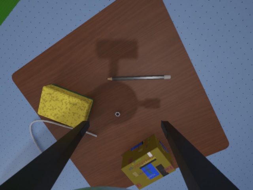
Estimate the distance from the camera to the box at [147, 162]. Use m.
0.254
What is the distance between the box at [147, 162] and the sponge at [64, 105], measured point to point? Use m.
0.194
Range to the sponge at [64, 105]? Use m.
0.258
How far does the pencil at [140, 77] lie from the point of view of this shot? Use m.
0.258
